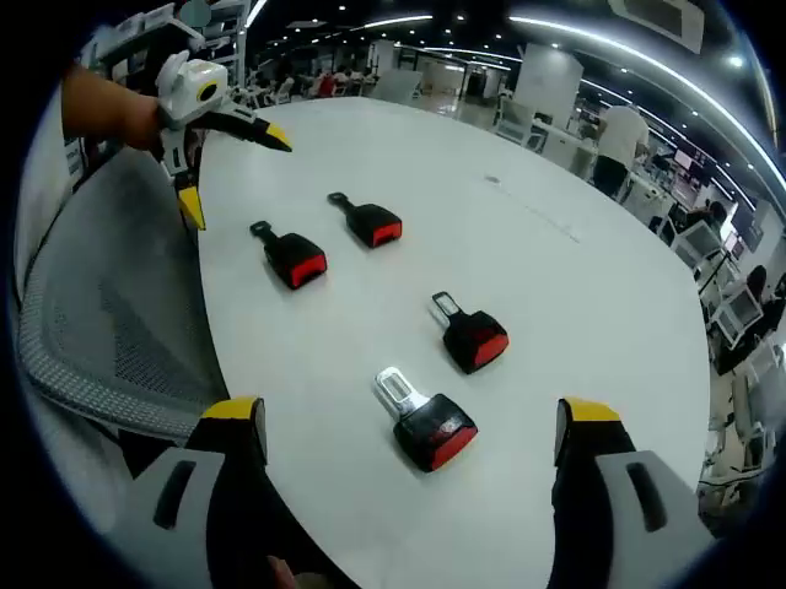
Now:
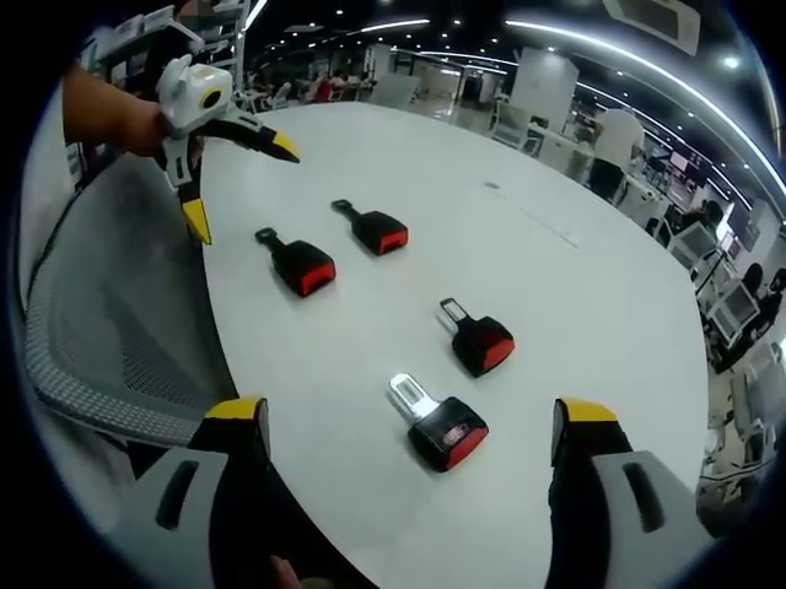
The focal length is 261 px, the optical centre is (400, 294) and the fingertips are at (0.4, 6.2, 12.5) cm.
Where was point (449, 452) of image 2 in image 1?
[435, 451]
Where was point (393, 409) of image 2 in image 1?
[380, 405]
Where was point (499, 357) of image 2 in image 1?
[492, 353]
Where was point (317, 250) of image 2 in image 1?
[309, 243]
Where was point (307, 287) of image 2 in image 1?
[298, 280]
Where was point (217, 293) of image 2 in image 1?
[210, 282]
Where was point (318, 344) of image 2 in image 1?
[308, 337]
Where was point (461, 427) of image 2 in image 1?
[448, 426]
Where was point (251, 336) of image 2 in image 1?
[242, 329]
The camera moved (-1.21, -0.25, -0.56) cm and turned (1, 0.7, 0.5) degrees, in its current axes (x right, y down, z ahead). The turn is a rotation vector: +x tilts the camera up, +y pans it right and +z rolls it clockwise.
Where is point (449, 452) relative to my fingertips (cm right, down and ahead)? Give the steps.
Match in image 1: (435, 451)
Lens distortion: too large to triangulate
Depth ~ 16.2 cm
Right of the camera ~ 3.6 cm
Down from the camera ~ 11.5 cm
From the fingertips = (right, down, depth) - fingertips = (3.6, 11.5, 16.2) - (0.4, 6.2, 12.5) = (3.2, 5.3, 3.7) cm
Between the fingers? no
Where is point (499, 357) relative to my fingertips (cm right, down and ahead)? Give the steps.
Match in image 1: (492, 353)
Lens distortion: too large to triangulate
Depth ~ 24.0 cm
Right of the camera ~ 9.8 cm
Down from the camera ~ 6.2 cm
From the fingertips = (right, down, depth) - fingertips = (9.8, 6.2, 24.0) - (0.4, 6.2, 12.5) = (9.4, 0.0, 11.5) cm
Between the fingers? no
